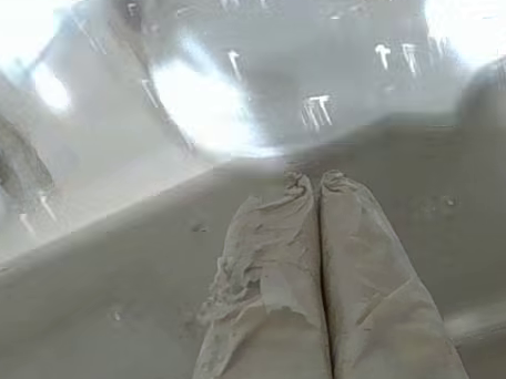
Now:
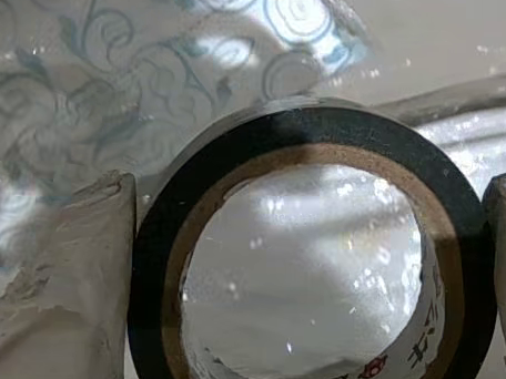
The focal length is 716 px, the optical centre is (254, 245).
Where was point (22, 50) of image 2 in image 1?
moved
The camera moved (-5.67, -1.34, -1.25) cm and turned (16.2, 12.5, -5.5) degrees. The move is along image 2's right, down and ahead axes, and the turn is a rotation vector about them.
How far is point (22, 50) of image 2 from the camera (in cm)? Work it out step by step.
In image 1: it moved, so can't triangulate
Depth by eye: about 25.0 cm
